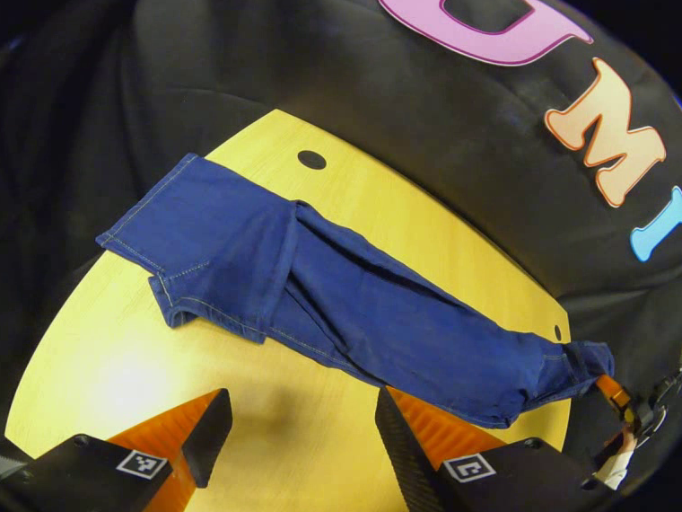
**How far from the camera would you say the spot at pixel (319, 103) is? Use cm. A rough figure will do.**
Looks like 50 centimeters.

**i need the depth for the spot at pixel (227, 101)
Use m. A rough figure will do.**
Depth: 0.51 meters.

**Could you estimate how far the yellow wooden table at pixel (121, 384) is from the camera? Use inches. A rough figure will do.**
The depth is 7 inches.

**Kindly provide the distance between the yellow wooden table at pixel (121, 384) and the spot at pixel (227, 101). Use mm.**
Around 620 millimeters.

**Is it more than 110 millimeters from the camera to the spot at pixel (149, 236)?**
Yes.

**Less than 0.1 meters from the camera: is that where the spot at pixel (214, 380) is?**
No.

